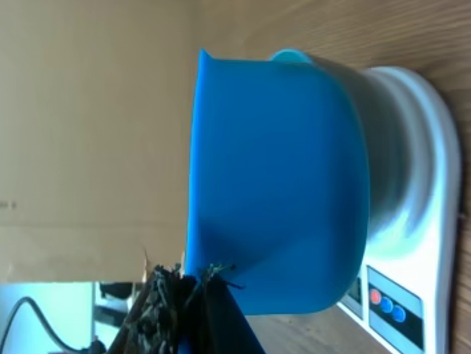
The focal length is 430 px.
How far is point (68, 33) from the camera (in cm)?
97.5
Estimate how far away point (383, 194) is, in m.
0.279
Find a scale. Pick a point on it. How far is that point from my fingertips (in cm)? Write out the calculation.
Where the fingertips would meet: pixel (196, 293), depth ≈ 9.5 cm
Scale: pixel (394, 301), depth ≈ 31.8 cm
Ahead = object depth - fingertip depth = 31.8 - 9.5 = 22.3 cm
Right of the fingertips ≈ 14.7 cm
Down from the fingertips ≈ 8.9 cm
Total distance = √(ahead² + right² + down²) = √(22.3² + 14.7² + 8.9²) = 28.2 cm
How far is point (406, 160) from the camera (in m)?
0.284
